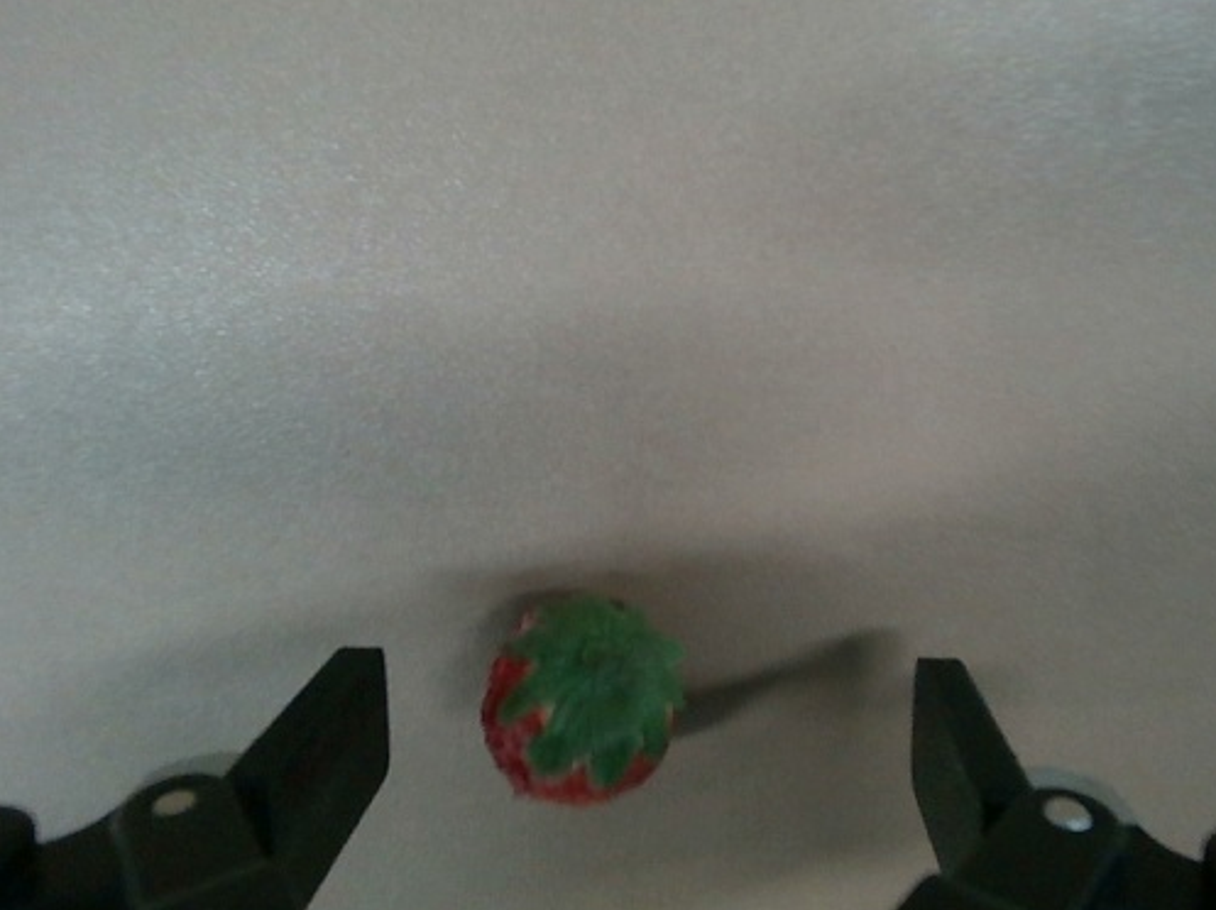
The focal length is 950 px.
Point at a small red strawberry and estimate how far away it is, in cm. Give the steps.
Pixel: (581, 710)
Endpoints: (557, 800), (607, 601)
Apparent size = sqrt((607 - 557)^2 + (800 - 601)^2) = 205 px
True size ≈ 3.0 cm
Distance = focal length * true size / apparent size = 950 * 3.0 / 205 = 13.9 cm
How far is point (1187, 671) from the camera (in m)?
0.157
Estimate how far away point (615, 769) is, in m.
0.140
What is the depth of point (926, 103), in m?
0.146
